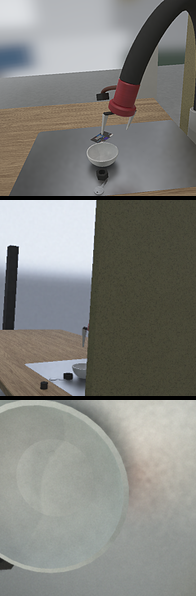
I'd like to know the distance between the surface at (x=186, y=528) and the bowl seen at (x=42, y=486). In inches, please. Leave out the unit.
4.1
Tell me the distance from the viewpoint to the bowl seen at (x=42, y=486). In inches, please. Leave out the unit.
7.8
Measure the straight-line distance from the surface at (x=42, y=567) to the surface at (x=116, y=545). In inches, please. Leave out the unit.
2.4
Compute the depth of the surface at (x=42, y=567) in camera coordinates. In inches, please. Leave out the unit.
7.0
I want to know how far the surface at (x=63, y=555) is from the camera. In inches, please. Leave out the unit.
7.3
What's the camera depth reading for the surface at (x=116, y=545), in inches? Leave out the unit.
8.3
